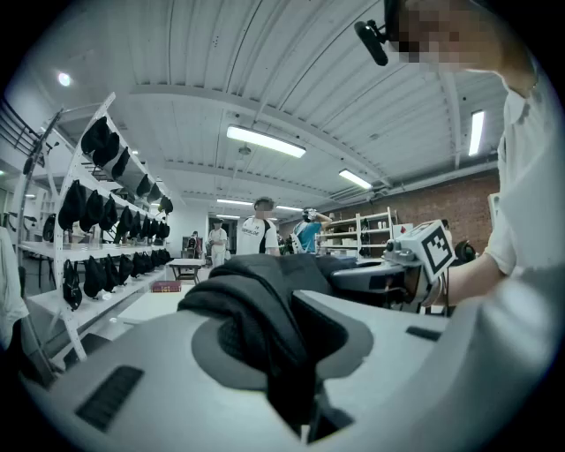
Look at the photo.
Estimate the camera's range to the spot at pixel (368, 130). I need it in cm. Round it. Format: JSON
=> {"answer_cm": 168}
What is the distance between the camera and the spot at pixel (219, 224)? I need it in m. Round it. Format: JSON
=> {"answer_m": 2.89}
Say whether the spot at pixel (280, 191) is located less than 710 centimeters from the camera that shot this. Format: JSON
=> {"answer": true}
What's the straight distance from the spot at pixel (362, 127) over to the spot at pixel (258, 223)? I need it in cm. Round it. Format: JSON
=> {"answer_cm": 221}
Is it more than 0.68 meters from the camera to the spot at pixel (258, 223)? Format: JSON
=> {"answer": true}
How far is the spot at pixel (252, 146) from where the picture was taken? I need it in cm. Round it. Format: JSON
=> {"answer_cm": 227}
